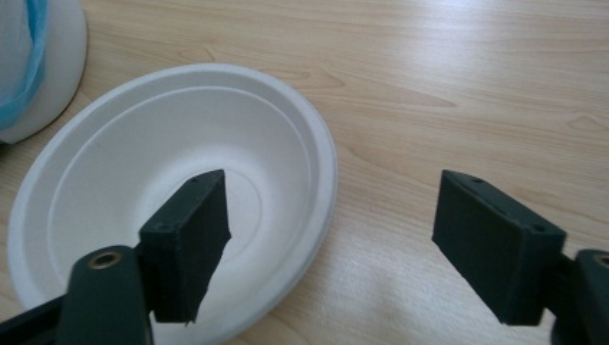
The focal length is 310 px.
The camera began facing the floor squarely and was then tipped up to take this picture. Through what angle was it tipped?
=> About 30°.
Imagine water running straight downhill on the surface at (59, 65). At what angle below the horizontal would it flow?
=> About 82°.
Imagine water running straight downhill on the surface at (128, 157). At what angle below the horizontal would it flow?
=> About 69°.
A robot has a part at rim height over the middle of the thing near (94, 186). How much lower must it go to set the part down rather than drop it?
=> About 0.041 meters.
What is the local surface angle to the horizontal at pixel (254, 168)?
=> About 3°.
